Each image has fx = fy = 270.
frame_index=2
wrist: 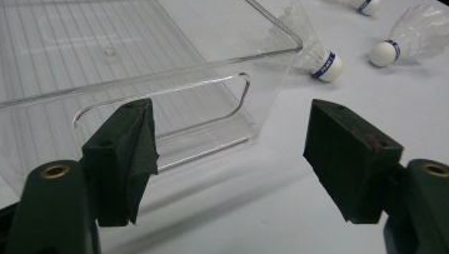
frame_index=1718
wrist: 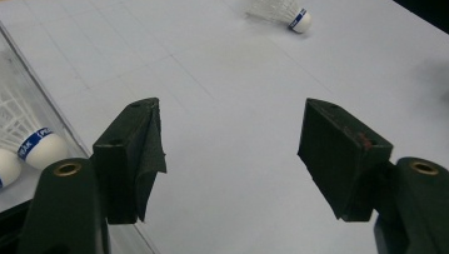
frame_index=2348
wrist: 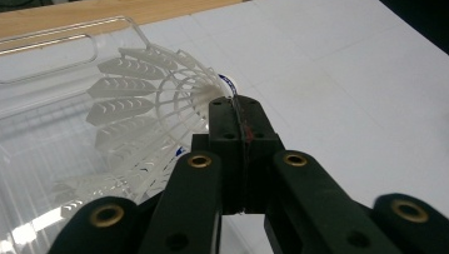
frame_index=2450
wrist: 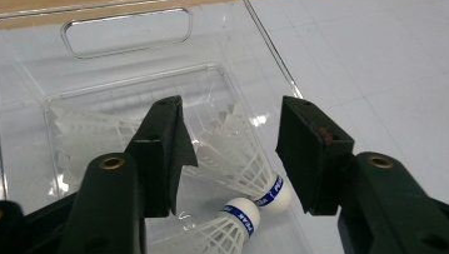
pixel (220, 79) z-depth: 25.0 cm
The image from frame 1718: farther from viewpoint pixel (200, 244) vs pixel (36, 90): pixel (36, 90)
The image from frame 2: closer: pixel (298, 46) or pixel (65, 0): pixel (298, 46)
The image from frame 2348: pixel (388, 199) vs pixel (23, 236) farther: pixel (23, 236)
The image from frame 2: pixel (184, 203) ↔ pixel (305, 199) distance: 7.9 cm
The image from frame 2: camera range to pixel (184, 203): 15.8 cm
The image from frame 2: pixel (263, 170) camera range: 18.5 cm
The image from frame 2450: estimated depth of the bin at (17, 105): 20.2 cm
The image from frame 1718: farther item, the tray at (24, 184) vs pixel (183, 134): pixel (183, 134)
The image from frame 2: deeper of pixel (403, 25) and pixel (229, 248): pixel (403, 25)
